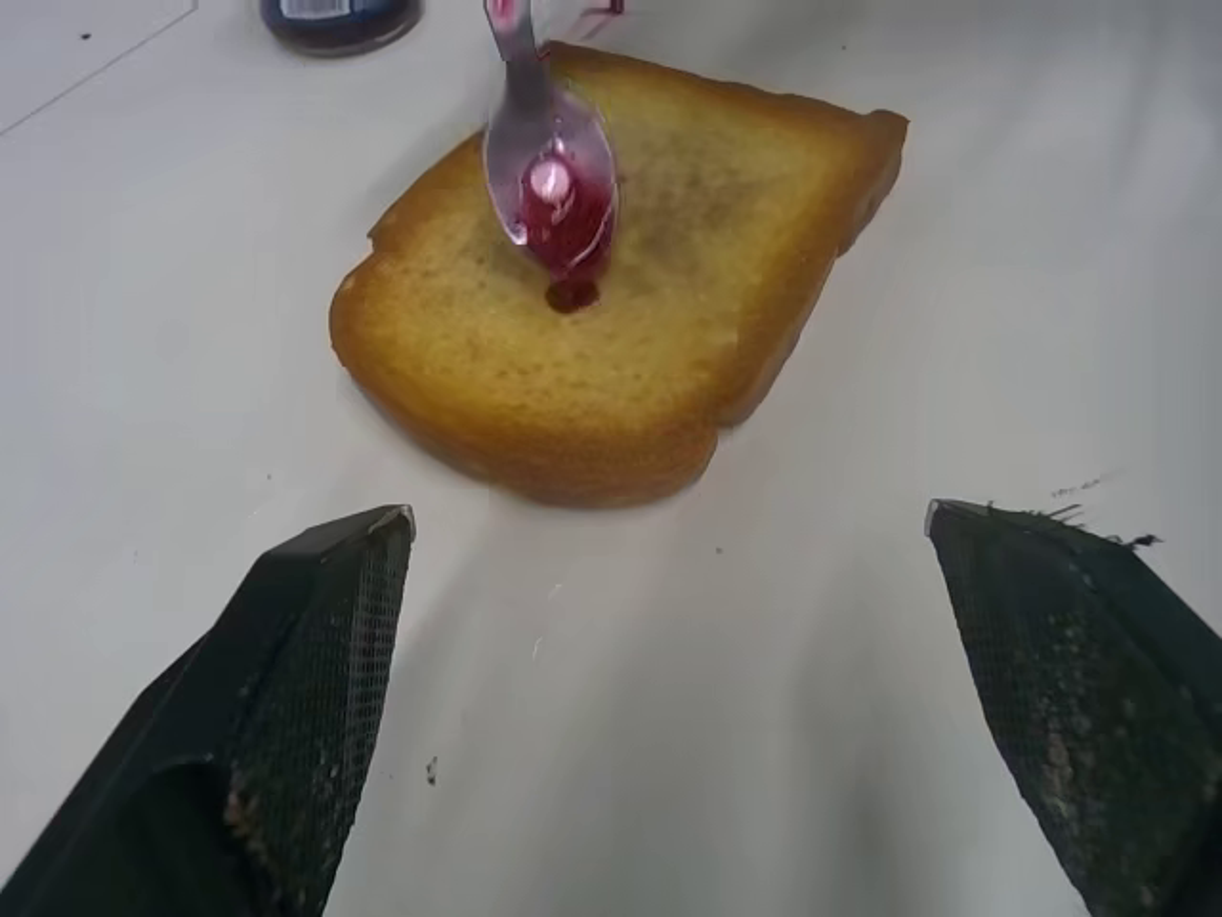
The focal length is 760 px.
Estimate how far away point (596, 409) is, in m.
0.147
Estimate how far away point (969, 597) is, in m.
0.090
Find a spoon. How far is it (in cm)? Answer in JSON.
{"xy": [548, 161], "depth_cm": 15.0}
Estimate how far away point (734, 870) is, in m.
0.122
